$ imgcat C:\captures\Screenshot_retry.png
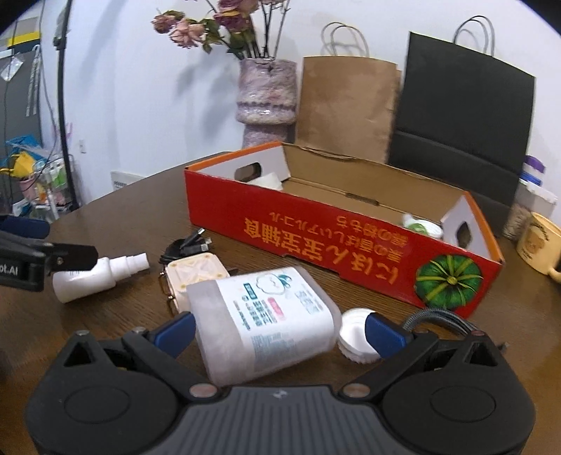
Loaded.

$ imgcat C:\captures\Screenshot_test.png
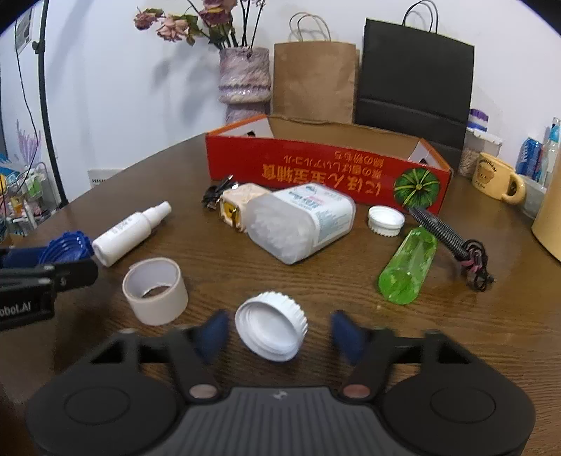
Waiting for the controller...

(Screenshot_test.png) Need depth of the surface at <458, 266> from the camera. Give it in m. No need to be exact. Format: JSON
{"result_m": 0.23}
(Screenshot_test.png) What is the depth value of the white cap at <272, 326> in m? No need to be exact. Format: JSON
{"result_m": 0.15}
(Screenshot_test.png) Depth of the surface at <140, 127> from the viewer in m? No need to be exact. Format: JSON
{"result_m": 0.79}
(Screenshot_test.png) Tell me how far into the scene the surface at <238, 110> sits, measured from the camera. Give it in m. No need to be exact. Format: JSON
{"result_m": 0.57}
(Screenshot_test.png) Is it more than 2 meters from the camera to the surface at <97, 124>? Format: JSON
{"result": false}
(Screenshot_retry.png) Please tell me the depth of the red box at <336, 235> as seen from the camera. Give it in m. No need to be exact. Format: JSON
{"result_m": 0.22}
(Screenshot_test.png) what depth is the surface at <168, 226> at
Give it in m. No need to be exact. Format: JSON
{"result_m": 0.27}
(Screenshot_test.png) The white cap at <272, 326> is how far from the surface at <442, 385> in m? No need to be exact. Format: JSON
{"result_m": 0.11}
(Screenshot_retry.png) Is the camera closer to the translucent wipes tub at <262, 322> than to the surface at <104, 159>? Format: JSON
{"result": true}
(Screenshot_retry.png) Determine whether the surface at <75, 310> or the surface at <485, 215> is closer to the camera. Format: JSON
{"result": "surface at <75, 310>"}
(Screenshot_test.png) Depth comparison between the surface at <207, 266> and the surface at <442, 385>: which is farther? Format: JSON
{"result": "surface at <207, 266>"}
